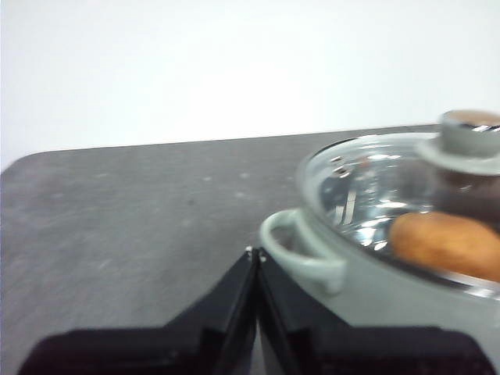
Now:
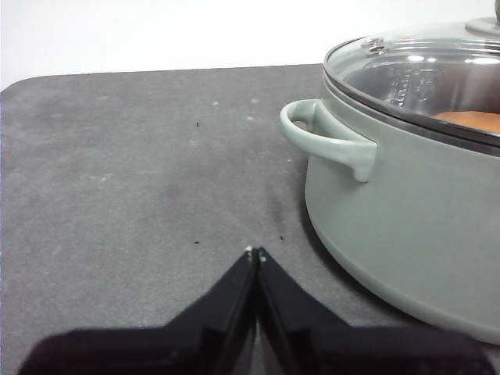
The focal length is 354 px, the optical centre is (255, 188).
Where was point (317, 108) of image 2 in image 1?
[295, 219]
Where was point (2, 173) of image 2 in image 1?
[6, 260]
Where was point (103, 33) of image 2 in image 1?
[103, 113]
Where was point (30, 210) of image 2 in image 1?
[32, 302]
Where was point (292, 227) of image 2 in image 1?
hidden
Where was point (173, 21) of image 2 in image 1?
[169, 101]
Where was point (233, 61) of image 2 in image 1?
[224, 134]
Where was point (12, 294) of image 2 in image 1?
out of view
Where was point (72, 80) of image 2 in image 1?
[72, 155]
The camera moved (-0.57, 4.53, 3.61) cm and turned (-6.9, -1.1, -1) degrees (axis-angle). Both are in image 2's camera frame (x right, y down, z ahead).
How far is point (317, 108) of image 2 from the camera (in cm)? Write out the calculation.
Same point in image 1: (295, 219)
Lens distortion: small
Corrected for the turn = (295, 219) rotated by (6.9, 1.1, 1) degrees = (302, 177)
Shift in y = 177 - 108 = 69 px
Pixels from centre = 177 - 188 = -11 px
Depth = (focal length * move down - pixels from centre * move ahead) / shift = (354 * 4.53 - (-11) * 3.61) / 69 = (1603.62 - (-39.71)) / 69 = 1643.33 / 69 = 23.8 cm
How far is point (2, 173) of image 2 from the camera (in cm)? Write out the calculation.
Same point in image 1: (6, 260)
Lens distortion: small
Corrected for the turn = (6, 260) rotated by (6.9, 1.1, 1) degrees = (19, 212)
Shift in y = 212 - 173 = 39 px
Pixels from centre = 212 - 188 = 24 px
Depth = (focal length * move down - pixels from centre * move ahead) / shift = (354 * 4.53 - 24 * 3.61) / 39 = (1603.62 - 86.64) / 39 = 1516.98 / 39 = 38.9 cm
